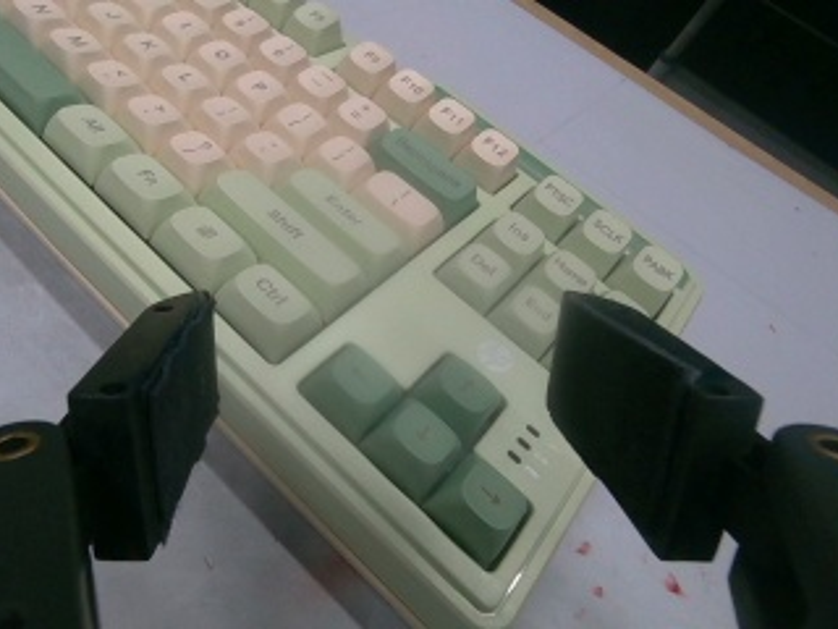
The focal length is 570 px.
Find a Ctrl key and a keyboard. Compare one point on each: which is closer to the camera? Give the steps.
Ctrl key: pixel (265, 307), depth ~ 13.5 cm
Keyboard: pixel (234, 158), depth ~ 16.7 cm
Compare the depths: 13.5 < 16.7
Answer: Ctrl key
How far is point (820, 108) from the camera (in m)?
1.275
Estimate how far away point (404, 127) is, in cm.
18.9
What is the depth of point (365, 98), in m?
0.192
